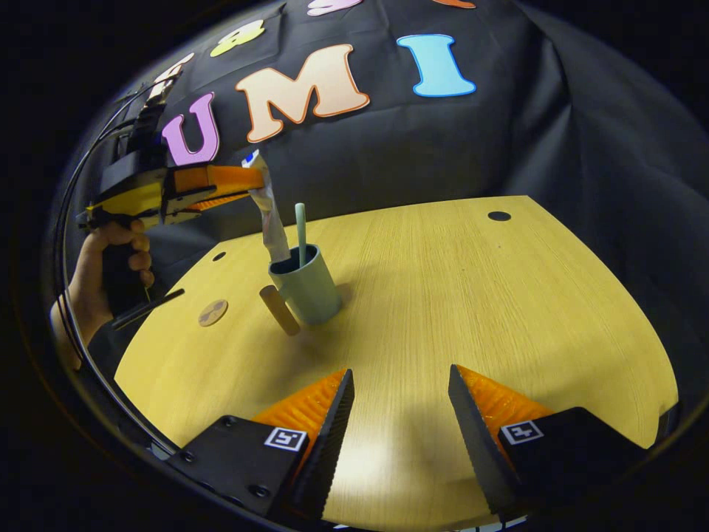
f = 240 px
The depth of point column 458, row 311 is 0.280 m.
The range from the camera to the coaster @ column 213, row 312 is 0.438 m.
Of the two, the toothbrush @ column 301, row 235 and the wooden peg handle @ column 279, row 310, the farther is the toothbrush.
In camera coordinates, point column 410, row 363 has a depth of 0.238 m.
Between point column 374, row 397 and the bare desktop @ column 480, row 295, the greater distance from the camera belongs to the bare desktop @ column 480, row 295.
